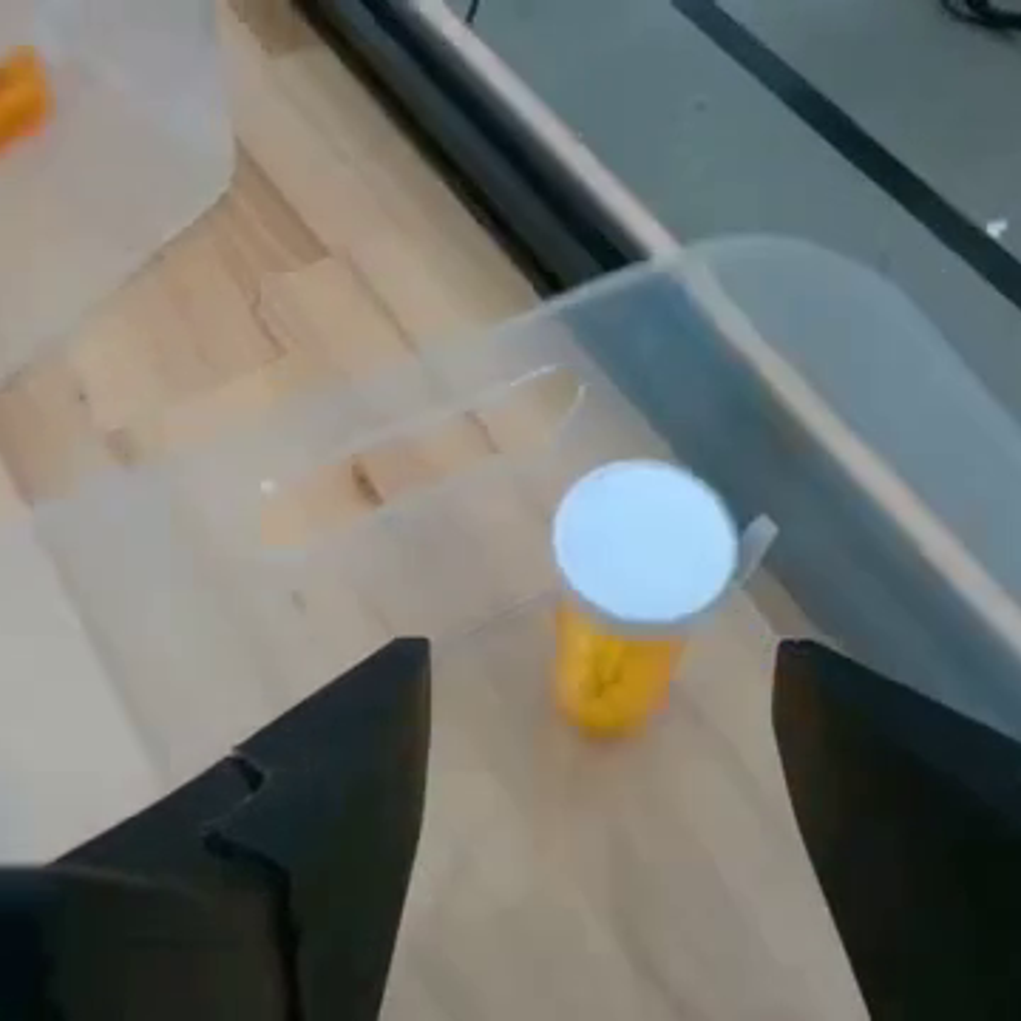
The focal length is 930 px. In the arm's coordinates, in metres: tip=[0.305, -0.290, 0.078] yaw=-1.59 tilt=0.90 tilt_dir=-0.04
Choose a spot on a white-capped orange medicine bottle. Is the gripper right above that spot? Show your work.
White-capped orange medicine bottle: at (625, 599)
Where the gripper would land: (572, 812)
Gap right in the image ~ 0.003 m
Gap up in the image ~ 0.012 m
Image right, in the arm's axes = (cos(yaw), sin(yaw)) = (cos(-1.59), sin(-1.59)) = (-0.019, -1.000)
Image up, in the arm's axes = (-sin(yaw), cos(yaw)) = (1.000, -0.019)
Move = gap right * image right + gap up * image up = 0.003 * (-0.019, -1.000) + 0.012 * (1.000, -0.019) = (0.012, -0.003) m
New position = tip + move = (0.305, -0.290) + (0.012, -0.003) = (0.317, -0.293) m
Distance to move = sqrt(0.012**2 + (-0.003)**2) = 0.012 m
Lined up (within 0.02 m)? 0.012 < 0.02, so yes
